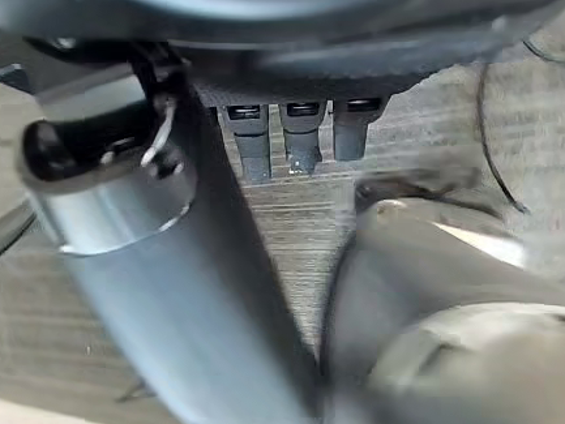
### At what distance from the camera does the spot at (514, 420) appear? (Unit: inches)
About 5.1 in from the camera.

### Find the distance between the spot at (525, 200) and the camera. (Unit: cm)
Approximately 57.5 cm.

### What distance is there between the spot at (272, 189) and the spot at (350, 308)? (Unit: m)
Just about 0.486 m.

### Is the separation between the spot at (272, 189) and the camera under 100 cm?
Yes.

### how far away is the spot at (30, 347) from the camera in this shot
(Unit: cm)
Close to 89.2 cm.

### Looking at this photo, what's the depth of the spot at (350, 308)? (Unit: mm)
I'd estimate 208 mm.

